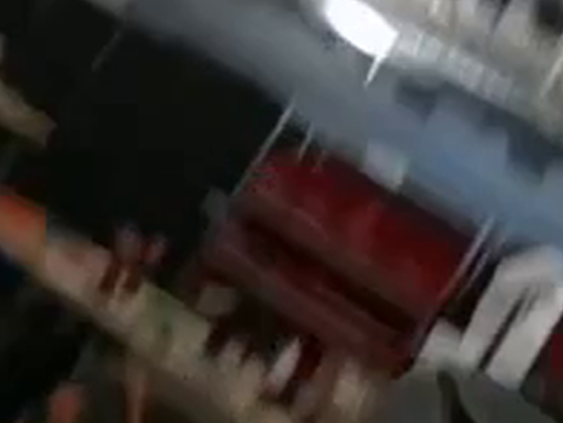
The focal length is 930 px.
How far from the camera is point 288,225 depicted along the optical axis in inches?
177.31

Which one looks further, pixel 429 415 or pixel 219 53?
pixel 219 53

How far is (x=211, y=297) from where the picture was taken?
368.7 cm

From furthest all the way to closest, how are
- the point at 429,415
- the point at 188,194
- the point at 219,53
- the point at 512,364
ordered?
the point at 219,53
the point at 188,194
the point at 512,364
the point at 429,415

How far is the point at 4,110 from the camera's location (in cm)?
408.0

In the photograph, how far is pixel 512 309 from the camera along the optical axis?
259.5 cm

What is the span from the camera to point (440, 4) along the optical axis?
191.72 inches

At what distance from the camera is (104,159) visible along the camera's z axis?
175.24 inches

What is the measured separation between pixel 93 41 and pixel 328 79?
118.9 cm

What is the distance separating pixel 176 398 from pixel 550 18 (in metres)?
2.771

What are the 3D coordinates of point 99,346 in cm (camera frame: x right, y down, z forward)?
(-61.3, 46.4, 323.3)

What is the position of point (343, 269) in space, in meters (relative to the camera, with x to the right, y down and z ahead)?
(0.304, 0.276, 4.433)

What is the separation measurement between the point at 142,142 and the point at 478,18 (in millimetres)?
1822

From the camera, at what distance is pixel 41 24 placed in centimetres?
464.7

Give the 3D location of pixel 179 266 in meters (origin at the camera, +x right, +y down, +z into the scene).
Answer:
(-0.406, 0.226, 3.863)

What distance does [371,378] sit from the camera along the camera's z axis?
10.679 ft

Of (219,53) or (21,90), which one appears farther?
(219,53)

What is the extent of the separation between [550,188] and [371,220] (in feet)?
3.039

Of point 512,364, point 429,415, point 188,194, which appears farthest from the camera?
point 188,194

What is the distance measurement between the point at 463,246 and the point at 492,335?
72.00 inches

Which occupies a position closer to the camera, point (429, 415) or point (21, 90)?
point (429, 415)

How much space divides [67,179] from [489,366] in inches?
90.46

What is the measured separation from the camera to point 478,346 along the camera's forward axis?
8.718 feet
